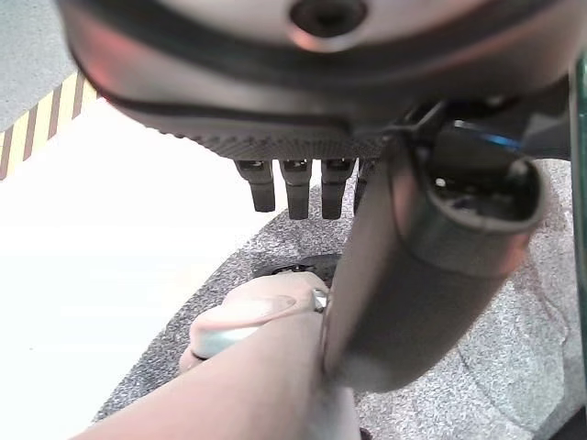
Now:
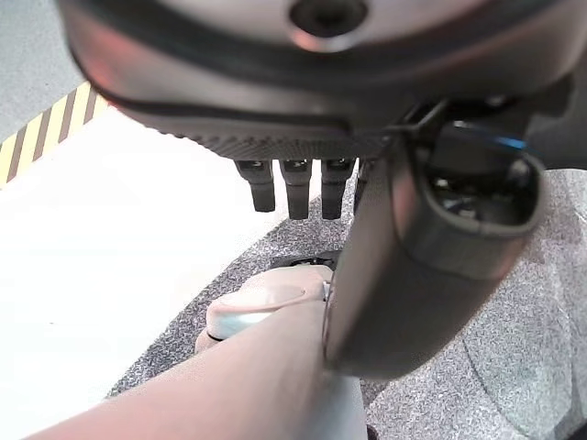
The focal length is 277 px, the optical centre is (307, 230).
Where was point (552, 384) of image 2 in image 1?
[544, 373]
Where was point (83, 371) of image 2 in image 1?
[67, 396]
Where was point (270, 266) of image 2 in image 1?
[252, 275]
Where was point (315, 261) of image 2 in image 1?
[297, 268]
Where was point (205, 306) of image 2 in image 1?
[188, 321]
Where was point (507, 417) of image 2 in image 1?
[501, 409]
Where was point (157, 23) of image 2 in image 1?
on the gripper
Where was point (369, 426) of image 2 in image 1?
[362, 429]
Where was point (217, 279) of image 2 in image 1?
[198, 292]
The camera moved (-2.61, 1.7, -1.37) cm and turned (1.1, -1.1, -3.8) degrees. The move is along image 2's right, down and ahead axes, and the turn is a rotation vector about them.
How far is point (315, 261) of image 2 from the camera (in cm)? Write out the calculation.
Same point in image 1: (297, 268)
Lens distortion: small
Without the rotation = (297, 268) rotated by (-1.1, 1.1, 3.8) degrees = (300, 273)
Parallax in x = 300 - 315 = -15 px
Pixels from centre = 300 - 307 = -7 px
Depth = (focal length * move right - pixels from centre * move ahead) / parallax = (277 * (-2.61) - (-7) * (-1.37)) / (-15) = (-722.97 - 9.59) / (-15) = -732.56 / (-15) = 48.8 cm
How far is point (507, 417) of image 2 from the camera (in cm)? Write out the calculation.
Same point in image 1: (501, 409)
Lens distortion: small
Without the rotation = (501, 409) rotated by (-1.1, 1.1, 3.8) degrees = (499, 432)
Parallax in y = 432 - 417 = 15 px
Pixels from centre = 432 - 230 = 202 px
Depth = (focal length * move down - pixels from centre * move ahead) / parallax = (277 * 1.7 - 202 * (-1.37)) / 15 = (470.9 - (-276.74)) / 15 = 747.64 / 15 = 49.8 cm
